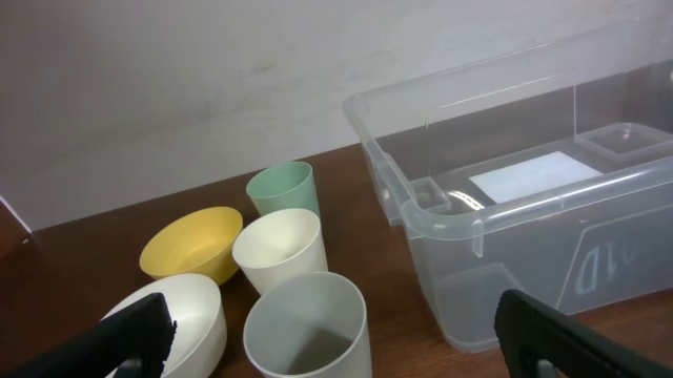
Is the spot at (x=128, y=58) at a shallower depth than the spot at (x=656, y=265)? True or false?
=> false
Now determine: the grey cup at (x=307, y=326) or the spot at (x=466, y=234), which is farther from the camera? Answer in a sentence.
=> The grey cup at (x=307, y=326) is farther.
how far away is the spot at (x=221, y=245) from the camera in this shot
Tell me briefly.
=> Approximately 43.3 cm.
